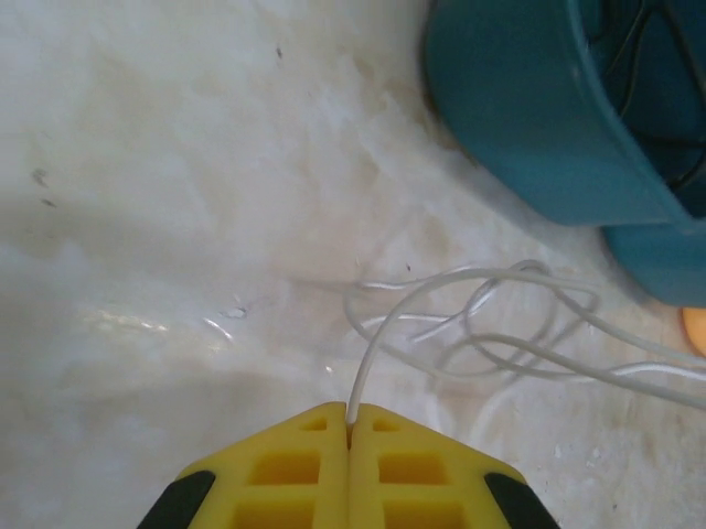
<question>Using depth, how far is the surface at (162, 278) from the surface at (651, 34), in inches? Format: JSON</question>
<answer>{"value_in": 12.3}</answer>
<question>Find the distance between the surface at (651, 34) and the camera. Measure in inches. Format: JSON</question>
<answer>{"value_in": 10.3}</answer>
<question>Can you tell me which is farther away, the surface at (162, 278) or the surface at (302, 277)? Format: JSON</question>
<answer>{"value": "surface at (302, 277)"}</answer>
<question>Measure how far the surface at (200, 345) and the surface at (619, 457) are from each other. Measure in inches. Format: JSON</question>
<answer>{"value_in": 11.2}</answer>
<question>depth of the surface at (619, 457)
Measure in inches. Format: JSON</question>
<answer>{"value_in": 10.9}</answer>
